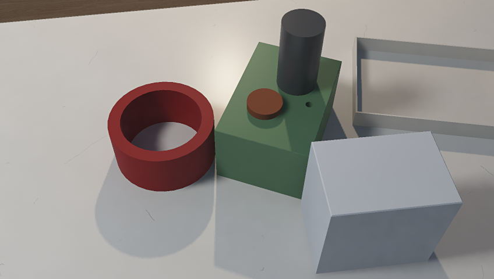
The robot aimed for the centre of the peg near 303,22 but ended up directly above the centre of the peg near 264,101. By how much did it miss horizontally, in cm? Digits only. 4.5
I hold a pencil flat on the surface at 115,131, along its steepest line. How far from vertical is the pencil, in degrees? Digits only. 90
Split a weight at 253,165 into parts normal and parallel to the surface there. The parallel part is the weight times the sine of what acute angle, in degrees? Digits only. 90
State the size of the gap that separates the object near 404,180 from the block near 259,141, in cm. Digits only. 0.6
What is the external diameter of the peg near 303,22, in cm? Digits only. 3.8
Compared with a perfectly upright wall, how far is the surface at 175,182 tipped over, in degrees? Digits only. 0
